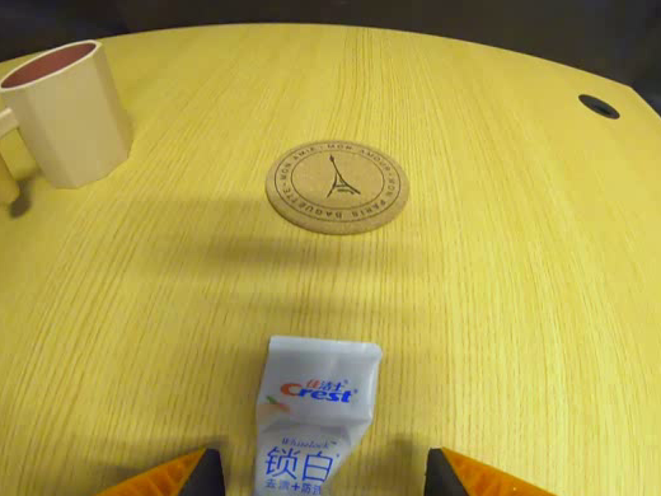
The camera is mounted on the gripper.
Query: Do you know how wide the round cork coaster is? [centimeters] No need to be exact. Write numbers in words.
Result: nine centimetres
Query: What distance is the beige handled cup from the camera at? [centimeters] No need to be exact. Write numbers in words.
Result: twenty centimetres
